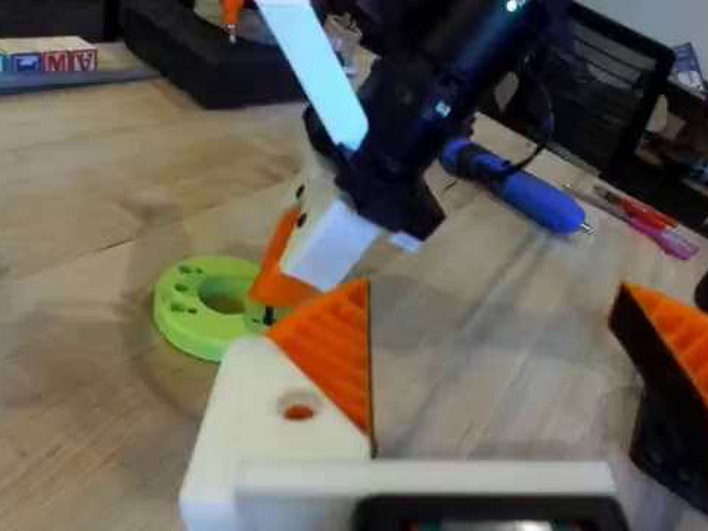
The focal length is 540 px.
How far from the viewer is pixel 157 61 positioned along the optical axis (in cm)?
63.8

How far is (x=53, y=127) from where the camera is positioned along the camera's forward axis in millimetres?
490

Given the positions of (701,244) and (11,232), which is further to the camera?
(701,244)

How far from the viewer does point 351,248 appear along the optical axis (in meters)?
0.289

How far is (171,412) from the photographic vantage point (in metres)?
0.305

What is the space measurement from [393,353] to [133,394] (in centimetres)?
18.1

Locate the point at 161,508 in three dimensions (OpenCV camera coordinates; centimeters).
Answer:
(-9.4, 11.8, 26.3)

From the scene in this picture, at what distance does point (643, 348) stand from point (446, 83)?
169 millimetres

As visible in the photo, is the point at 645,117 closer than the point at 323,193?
No

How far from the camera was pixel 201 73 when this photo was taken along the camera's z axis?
59.6 centimetres

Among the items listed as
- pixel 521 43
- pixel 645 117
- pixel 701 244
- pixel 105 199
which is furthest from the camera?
pixel 645 117

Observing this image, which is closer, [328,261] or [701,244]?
[328,261]

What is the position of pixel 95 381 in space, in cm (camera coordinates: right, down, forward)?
(-14.5, 6.5, 30.6)

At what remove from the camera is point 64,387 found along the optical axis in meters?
0.297

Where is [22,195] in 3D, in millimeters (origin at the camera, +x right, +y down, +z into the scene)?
(-246, -52, 406)

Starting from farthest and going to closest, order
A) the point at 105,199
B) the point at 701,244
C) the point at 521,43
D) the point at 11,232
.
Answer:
the point at 701,244 → the point at 105,199 → the point at 11,232 → the point at 521,43

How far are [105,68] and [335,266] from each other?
467 millimetres

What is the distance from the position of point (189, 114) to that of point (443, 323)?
364 mm

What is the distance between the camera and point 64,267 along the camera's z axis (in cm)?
36.3

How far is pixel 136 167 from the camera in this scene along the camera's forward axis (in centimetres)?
48.1

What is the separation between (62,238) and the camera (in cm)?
38.5

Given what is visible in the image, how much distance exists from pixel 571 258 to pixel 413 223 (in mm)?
413

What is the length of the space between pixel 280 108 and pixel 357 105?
0.449m
